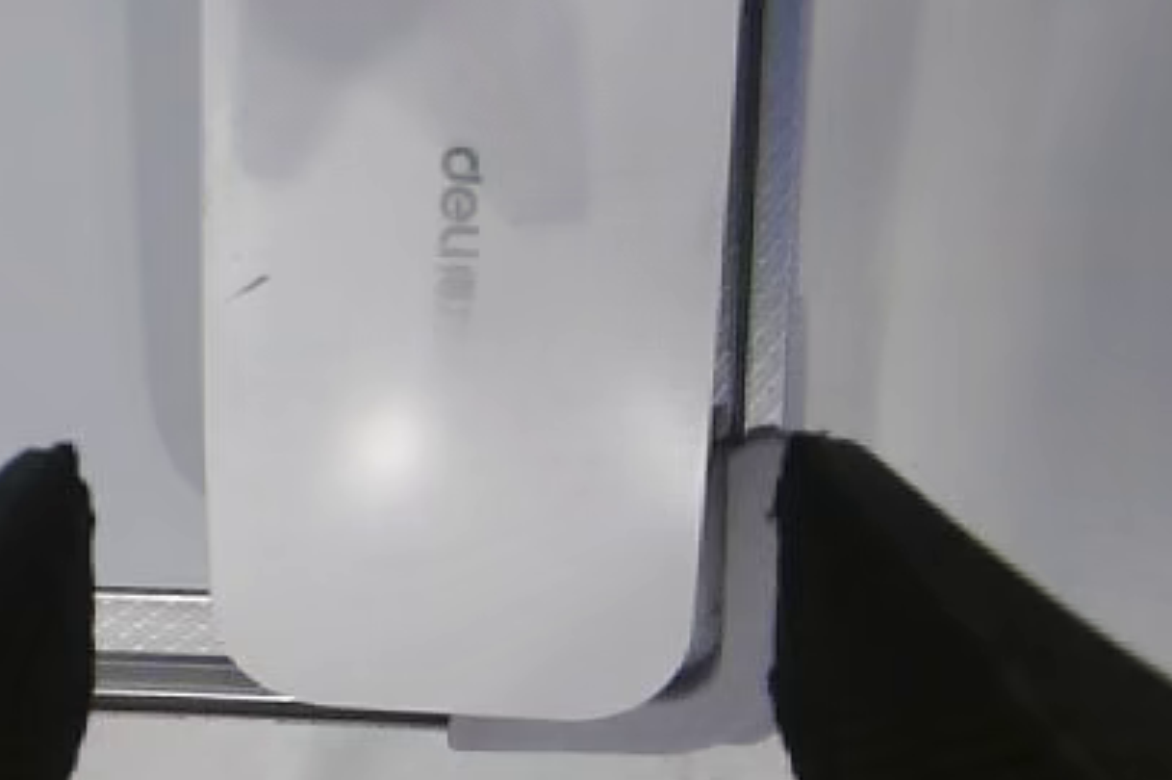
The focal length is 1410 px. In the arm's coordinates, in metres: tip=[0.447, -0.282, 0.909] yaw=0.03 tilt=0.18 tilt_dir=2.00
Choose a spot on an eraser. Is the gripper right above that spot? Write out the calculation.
Eraser: pixel (463, 171)
Going straight down, the gripper lands at: (446, 346)
Error right in the picture ≈ 0.002 m
Error up in the picture ≈ 0.021 m
Picture right, in the arm's axes = (cos(yaw), sin(yaw)) = (cos(0.03), sin(0.03)) = (1.000, 0.030)
Picture up, in the arm's axes = (-sin(yaw), cos(yaw)) = (-0.030, 1.000)
Move = error right × picture right + error up × picture up = 0.002 × (1.000, 0.030) + 0.021 × (-0.030, 1.000) = (0.001, 0.021) m
New position = tip + move = (0.447, -0.282) + (0.001, 0.021) = (0.448, -0.261) m
Length of the move = √(0.001² + 0.021²) = 0.021 m
Lined up (within 0.02 m)? 0.021 ≥ 0.02, so no
